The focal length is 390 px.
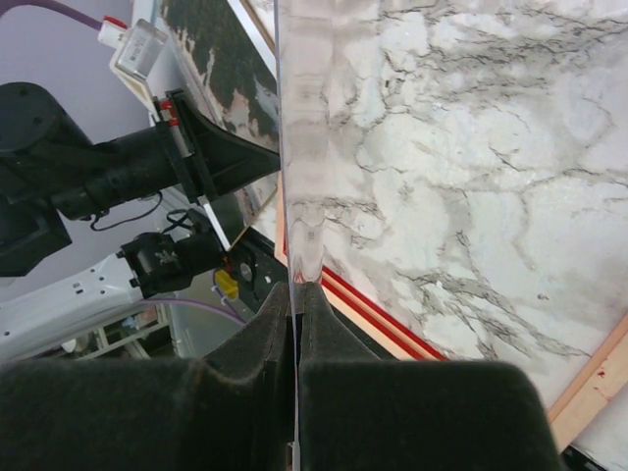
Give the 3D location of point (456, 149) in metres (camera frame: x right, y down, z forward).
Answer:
(0.103, -0.065, 0.283)

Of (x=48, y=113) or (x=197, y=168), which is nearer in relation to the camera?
(x=48, y=113)

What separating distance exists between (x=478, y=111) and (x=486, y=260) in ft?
0.361

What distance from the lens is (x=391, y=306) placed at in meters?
0.386

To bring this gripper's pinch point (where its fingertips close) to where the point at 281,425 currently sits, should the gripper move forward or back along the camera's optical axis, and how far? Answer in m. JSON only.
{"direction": "back", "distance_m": 0.086}

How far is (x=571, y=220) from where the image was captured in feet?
0.788

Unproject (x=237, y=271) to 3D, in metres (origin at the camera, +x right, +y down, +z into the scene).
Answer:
(-0.126, 0.054, 0.616)

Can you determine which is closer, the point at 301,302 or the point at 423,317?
the point at 301,302

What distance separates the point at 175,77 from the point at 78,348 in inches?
98.44

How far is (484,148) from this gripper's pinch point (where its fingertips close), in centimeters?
18.9

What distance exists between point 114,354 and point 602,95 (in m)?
3.026

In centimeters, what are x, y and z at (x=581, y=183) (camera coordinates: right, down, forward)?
(16.0, -3.2, 23.0)

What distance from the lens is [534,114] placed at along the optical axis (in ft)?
0.778

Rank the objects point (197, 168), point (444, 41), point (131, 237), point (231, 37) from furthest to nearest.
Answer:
point (131, 237), point (231, 37), point (197, 168), point (444, 41)

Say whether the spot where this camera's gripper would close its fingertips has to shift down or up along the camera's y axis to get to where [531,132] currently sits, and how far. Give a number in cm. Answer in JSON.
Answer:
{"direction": "up", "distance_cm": 8.6}

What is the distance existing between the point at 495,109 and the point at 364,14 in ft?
0.433

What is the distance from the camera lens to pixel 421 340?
1.211ft

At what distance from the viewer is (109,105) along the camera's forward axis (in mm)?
695

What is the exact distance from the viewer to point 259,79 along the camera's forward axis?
42.0cm

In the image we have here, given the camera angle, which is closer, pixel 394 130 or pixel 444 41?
pixel 444 41

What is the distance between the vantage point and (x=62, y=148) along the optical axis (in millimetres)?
276

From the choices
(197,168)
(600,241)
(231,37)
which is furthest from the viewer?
(231,37)

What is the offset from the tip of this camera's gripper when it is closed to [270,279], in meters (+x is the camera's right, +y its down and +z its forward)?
(-0.060, 0.039, 0.401)

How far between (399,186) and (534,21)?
0.148 metres

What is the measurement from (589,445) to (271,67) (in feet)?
1.400

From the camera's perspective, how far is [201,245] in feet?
1.970

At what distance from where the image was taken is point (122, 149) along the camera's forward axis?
13.11 inches
